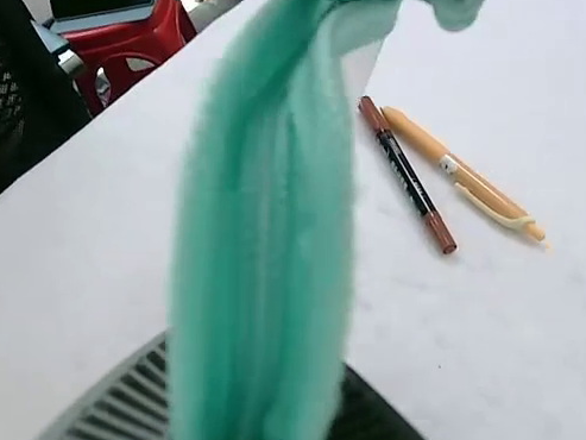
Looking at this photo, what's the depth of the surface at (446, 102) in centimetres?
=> 39cm.
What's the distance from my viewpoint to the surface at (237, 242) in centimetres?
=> Its depth is about 9cm.
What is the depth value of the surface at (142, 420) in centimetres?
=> Close to 9cm.
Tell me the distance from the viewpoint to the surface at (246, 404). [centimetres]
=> I'd estimate 9cm.
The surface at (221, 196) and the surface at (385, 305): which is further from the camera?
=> The surface at (385, 305) is further away.
